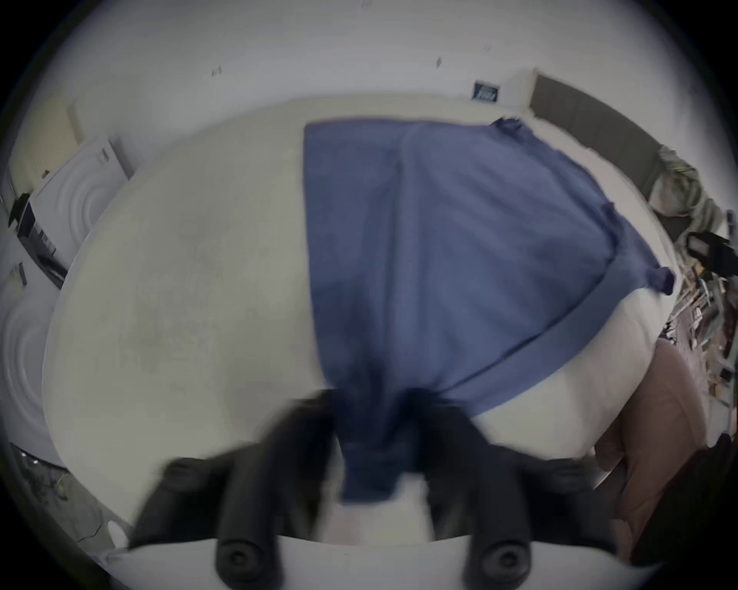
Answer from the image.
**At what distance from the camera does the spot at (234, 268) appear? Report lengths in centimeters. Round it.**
16cm

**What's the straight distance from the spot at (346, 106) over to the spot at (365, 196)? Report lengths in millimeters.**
448mm

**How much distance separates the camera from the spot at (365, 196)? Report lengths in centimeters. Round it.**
20cm

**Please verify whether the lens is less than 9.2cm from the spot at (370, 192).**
No

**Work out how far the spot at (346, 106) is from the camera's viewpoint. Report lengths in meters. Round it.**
0.42m

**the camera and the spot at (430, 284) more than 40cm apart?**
No

